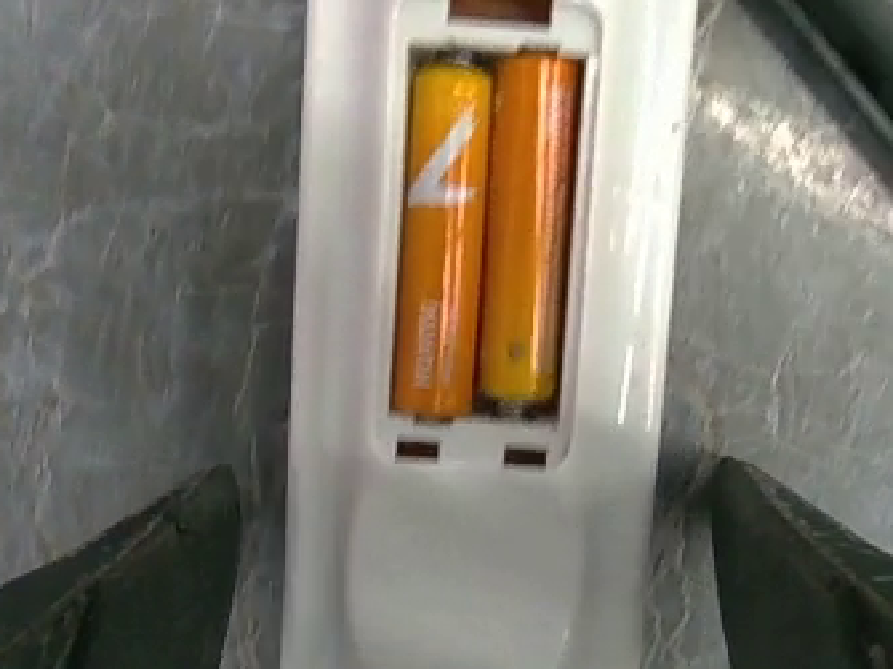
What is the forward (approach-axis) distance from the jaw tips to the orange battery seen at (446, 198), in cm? Around 1.6 centimetres
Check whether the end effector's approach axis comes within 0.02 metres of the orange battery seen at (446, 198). No
